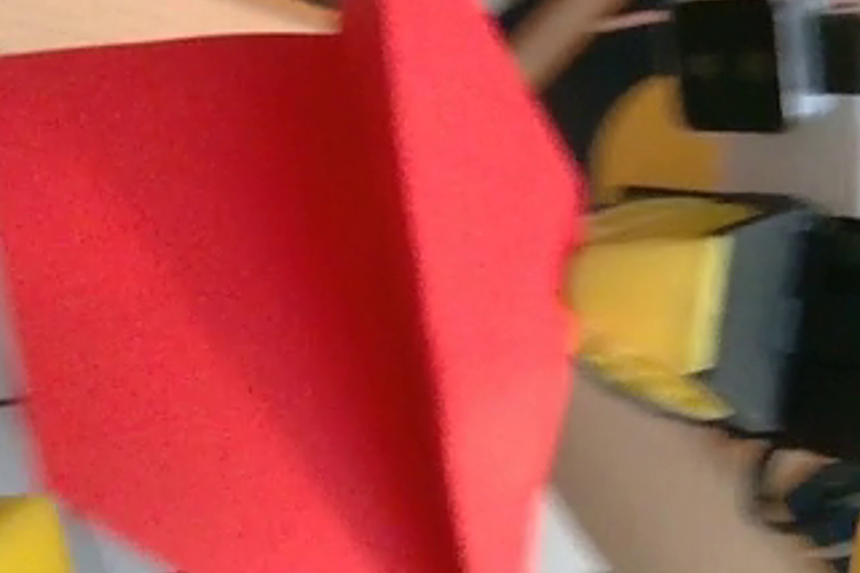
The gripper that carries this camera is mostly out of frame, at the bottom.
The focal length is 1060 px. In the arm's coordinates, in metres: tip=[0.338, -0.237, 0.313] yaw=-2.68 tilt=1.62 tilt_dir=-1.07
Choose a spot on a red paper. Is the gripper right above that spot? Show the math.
Red paper: pixel (279, 247)
Going straight down, the gripper lands: below the image
Gap right in the image ≈ -0.001 m
Gap up in the image ≈ 0.147 m
Image right, in the arm's axes = (cos(yaw), sin(yaw)) = (cos(-2.68), sin(-2.68)) = (-0.895, -0.445)
Image up, in the arm's axes = (-sin(yaw), cos(yaw)) = (0.445, -0.895)
Move = gap right · image right + gap up · image up = -0.001 · (-0.895, -0.445) + 0.147 · (0.445, -0.895) = (0.066, -0.131) m
Target = tip + move = (0.338, -0.237) + (0.066, -0.131) = (0.404, -0.368) m
Length of the move = √(0.066² + (-0.131)²) = 0.147 m
Lined up (within 0.02 m)? 0.147 ≥ 0.02, so no
